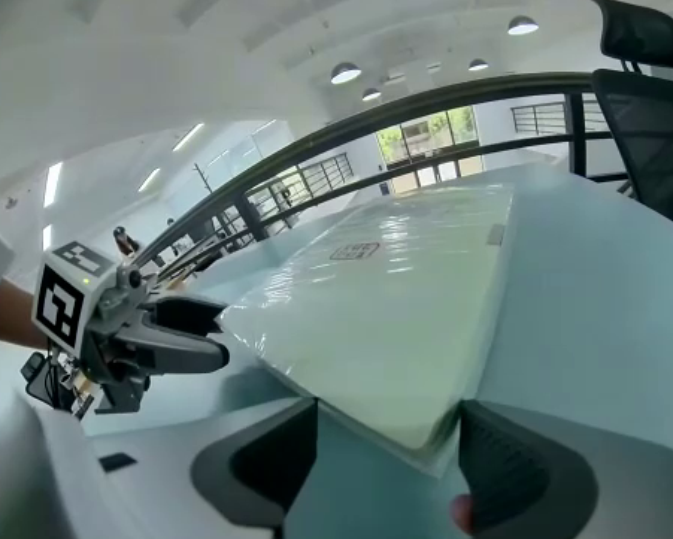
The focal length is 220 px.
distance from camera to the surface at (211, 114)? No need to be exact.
about 9 ft
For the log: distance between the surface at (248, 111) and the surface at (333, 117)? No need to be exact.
about 12 ft
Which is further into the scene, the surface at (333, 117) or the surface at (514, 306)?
the surface at (333, 117)
